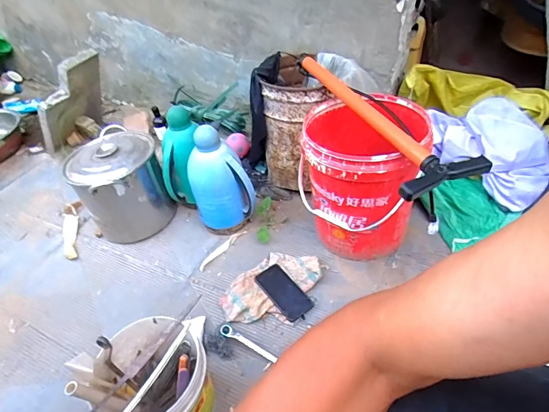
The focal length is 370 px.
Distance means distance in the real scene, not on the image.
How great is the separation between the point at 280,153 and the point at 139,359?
75.5cm

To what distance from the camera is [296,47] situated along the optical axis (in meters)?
1.577

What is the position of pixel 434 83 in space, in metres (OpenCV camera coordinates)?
(0.652, -0.500, 1.516)

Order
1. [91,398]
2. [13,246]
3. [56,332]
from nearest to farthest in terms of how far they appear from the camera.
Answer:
[91,398] < [56,332] < [13,246]

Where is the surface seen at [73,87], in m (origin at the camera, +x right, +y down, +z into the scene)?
(-0.873, -0.513, 1.615)

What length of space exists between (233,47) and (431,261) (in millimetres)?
1198

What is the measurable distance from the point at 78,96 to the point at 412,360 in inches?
71.68

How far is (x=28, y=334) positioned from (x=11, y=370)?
0.098 metres

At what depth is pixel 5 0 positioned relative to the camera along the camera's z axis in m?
2.023

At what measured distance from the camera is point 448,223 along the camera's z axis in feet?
3.622

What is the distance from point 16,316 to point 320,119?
40.13 inches

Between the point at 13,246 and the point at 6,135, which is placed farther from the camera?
the point at 6,135

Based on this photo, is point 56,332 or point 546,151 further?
point 546,151

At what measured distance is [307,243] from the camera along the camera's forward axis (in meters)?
1.133

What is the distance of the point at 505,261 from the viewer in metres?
0.200

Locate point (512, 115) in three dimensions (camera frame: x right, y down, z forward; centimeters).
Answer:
(81.5, -31.0, 127.4)

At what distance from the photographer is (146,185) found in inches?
46.42

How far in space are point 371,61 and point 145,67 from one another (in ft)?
3.779

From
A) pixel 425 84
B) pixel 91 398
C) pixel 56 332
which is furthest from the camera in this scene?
pixel 425 84

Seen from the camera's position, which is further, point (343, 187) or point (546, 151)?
point (546, 151)

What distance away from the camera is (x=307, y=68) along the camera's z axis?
3.784ft

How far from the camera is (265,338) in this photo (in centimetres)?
90.7

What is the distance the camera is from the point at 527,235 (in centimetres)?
19.5
